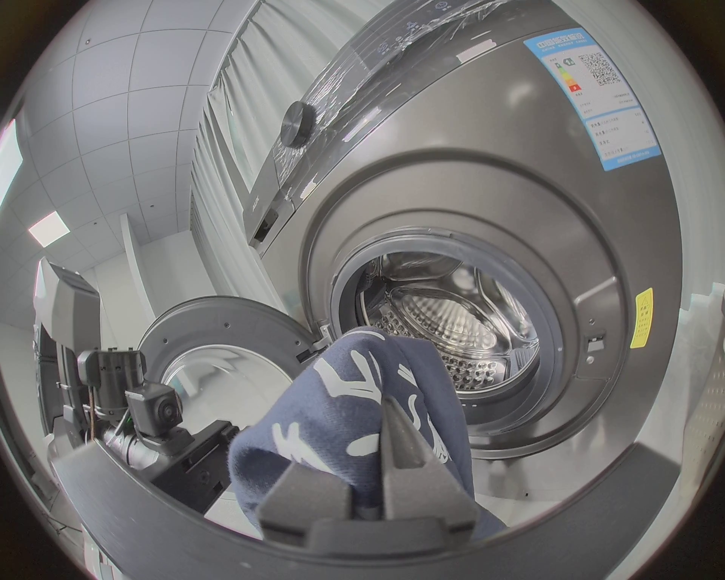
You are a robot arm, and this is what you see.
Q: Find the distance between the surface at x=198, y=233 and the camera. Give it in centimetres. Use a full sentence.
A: Measured from the camera, the surface at x=198, y=233 is 274.8 cm away.
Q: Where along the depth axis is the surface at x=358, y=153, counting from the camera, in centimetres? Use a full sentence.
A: The distance from the camera to the surface at x=358, y=153 is 16.8 cm.
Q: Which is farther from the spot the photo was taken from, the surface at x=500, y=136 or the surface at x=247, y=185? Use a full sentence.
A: Looking at the surface at x=500, y=136 and the surface at x=247, y=185, the one further back is the surface at x=247, y=185.
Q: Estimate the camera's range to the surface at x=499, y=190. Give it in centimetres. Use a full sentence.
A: The surface at x=499, y=190 has a depth from the camera of 12.1 cm.
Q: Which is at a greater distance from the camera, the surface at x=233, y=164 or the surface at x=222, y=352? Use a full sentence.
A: Between the surface at x=222, y=352 and the surface at x=233, y=164, the one that lies farther from the camera is the surface at x=233, y=164.
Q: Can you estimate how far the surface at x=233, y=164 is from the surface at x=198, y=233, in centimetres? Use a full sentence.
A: A straight line from the surface at x=198, y=233 to the surface at x=233, y=164 would be 236.0 cm long.
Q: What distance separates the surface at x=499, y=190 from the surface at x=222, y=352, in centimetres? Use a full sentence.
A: Between the surface at x=499, y=190 and the surface at x=222, y=352, the distance is 43.0 cm.
